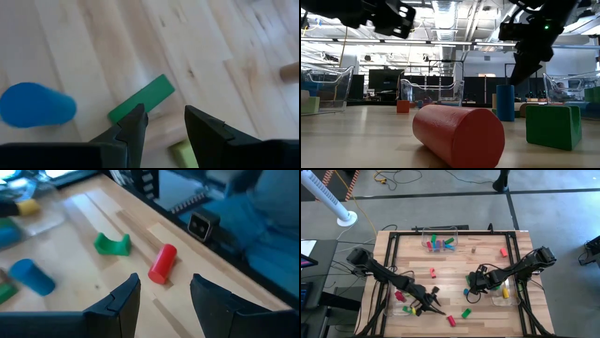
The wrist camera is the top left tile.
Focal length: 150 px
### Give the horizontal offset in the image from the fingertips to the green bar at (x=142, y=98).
left by 2.2 cm

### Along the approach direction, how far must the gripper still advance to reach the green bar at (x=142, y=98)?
5.0 cm

